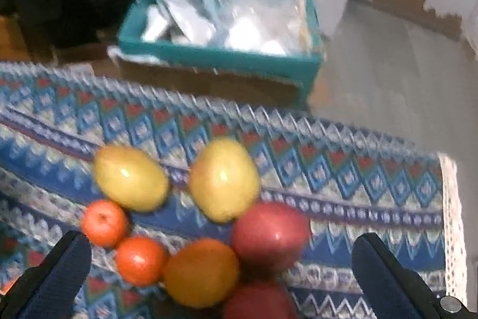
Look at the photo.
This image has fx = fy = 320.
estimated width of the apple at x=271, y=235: 6 cm
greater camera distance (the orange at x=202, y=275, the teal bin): the teal bin
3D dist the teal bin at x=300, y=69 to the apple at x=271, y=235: 34 cm
